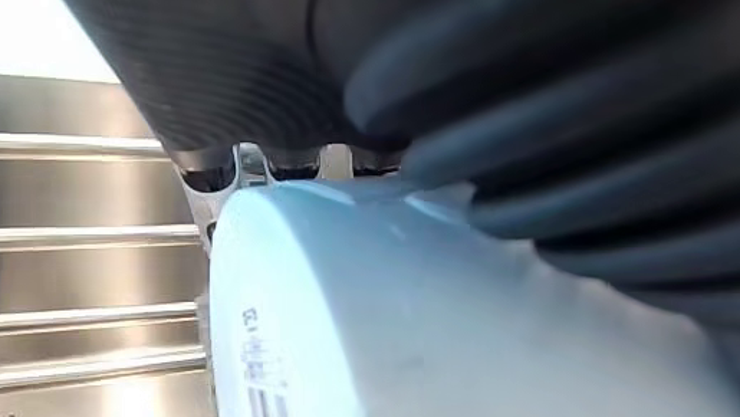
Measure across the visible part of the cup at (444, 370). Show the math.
True size ≈ 9.4 cm
Edges: (213, 370), (732, 370)
Size in pixels = 732 − 213 = 519 px
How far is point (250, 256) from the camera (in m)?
0.078
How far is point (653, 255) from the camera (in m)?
0.061
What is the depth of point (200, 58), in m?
0.074
